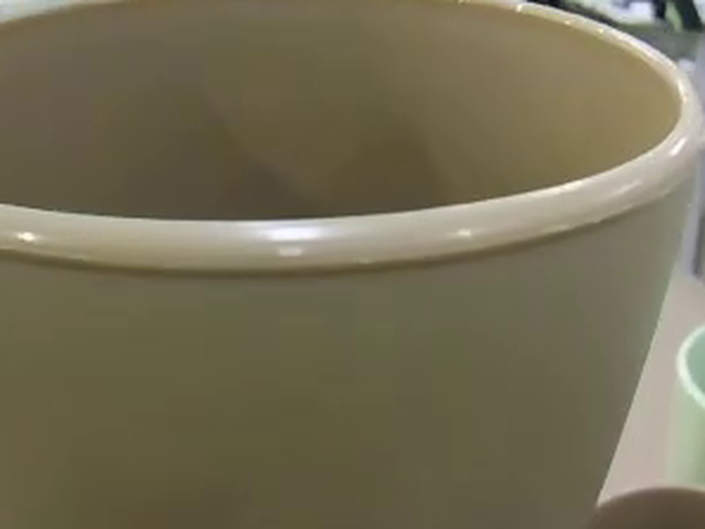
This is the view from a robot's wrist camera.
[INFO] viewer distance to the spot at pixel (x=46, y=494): 0.06 m.
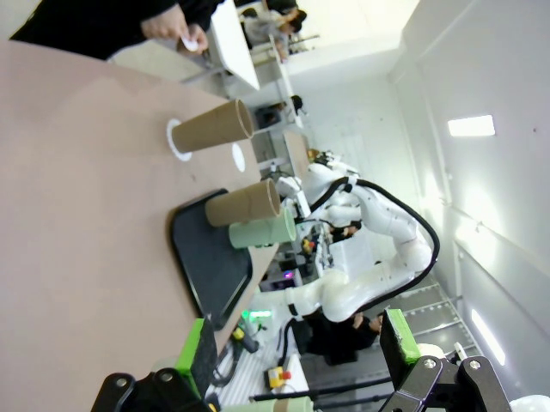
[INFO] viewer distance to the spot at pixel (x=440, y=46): 2.68 m.
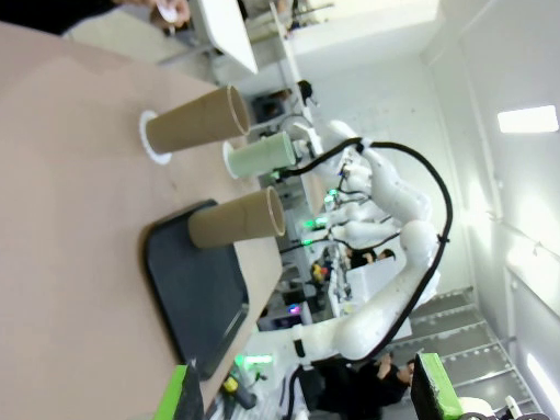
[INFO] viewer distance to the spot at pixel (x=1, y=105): 0.34 m.
